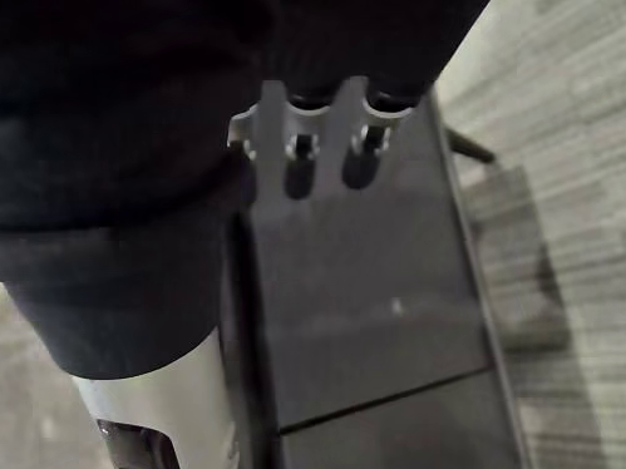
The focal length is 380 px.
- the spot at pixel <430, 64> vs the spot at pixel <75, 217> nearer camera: the spot at pixel <75, 217>
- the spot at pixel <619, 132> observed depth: 0.619 meters
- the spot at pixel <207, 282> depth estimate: 0.065 meters
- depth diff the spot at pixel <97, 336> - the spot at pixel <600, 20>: -0.579 meters
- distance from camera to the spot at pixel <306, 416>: 0.298 meters
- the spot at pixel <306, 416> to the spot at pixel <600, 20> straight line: 0.748 meters
